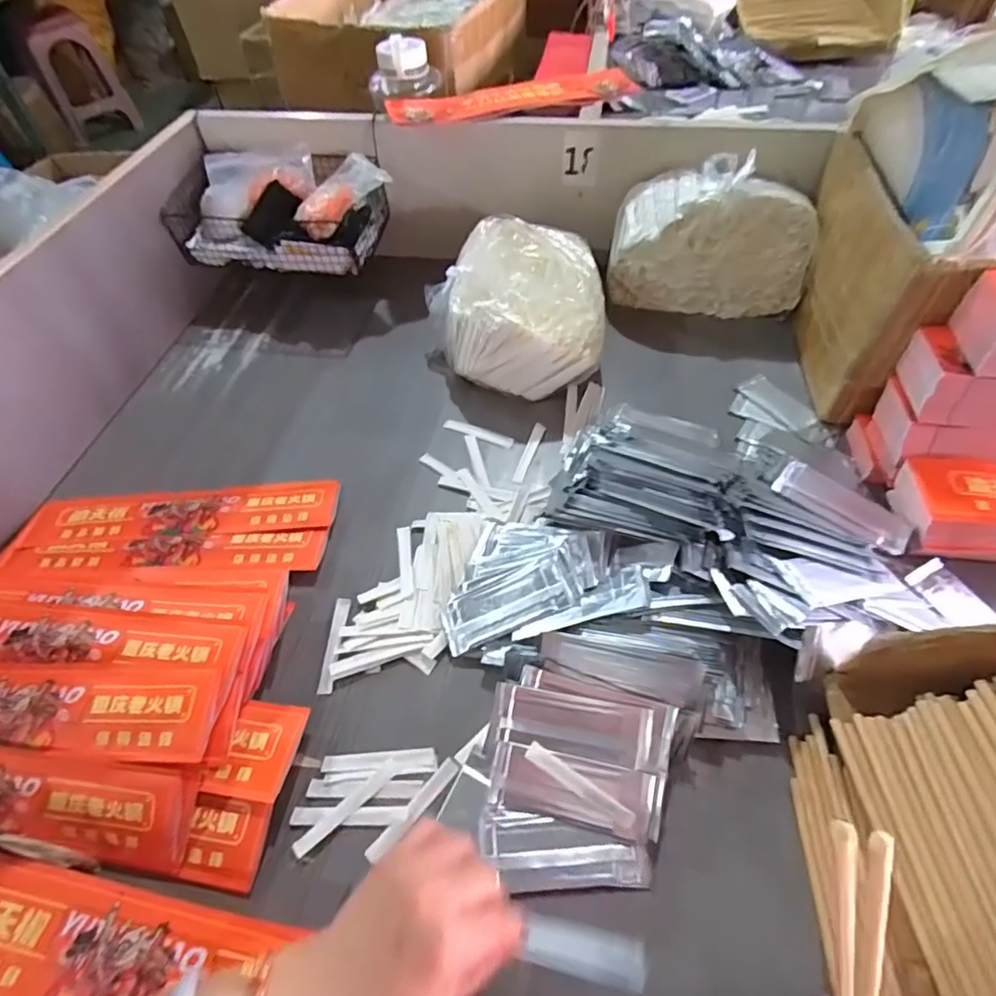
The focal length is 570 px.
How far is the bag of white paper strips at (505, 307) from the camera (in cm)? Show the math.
Endpoints: (515, 217), (515, 396)
Real span ≈ 23.2 cm
Span in pixels = 396 - 217 = 179 px
Distance from the camera = focal length * real span / span in pixels = 570 * 23.2 / 179 = 73.9 cm
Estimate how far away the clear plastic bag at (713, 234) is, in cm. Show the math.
Endpoints: (612, 237), (818, 237)
Real span ≈ 27.9 cm
Span in pixels = 818 - 612 = 206 px
Distance from the camera = focal length * real span / span in pixels = 570 * 27.9 / 206 = 77.2 cm
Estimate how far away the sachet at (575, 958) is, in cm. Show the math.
Endpoints: (523, 936), (648, 970)
Real span ≈ 7.8 cm
Span in pixels = sqrt((648 - 523)^2 + (970 - 936)^2) = 130 px
Distance from the camera = focal length * real span / span in pixels = 570 * 7.8 / 130 = 34.2 cm
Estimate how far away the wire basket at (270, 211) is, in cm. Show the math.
Endpoints: (163, 208), (387, 218)
Real span ≈ 31.8 cm
Span in pixels = sqrt((387 - 163)^2 + (218 - 208)^2) = 224 px
Distance from the camera = focal length * real span / span in pixels = 570 * 31.8 / 224 = 80.9 cm
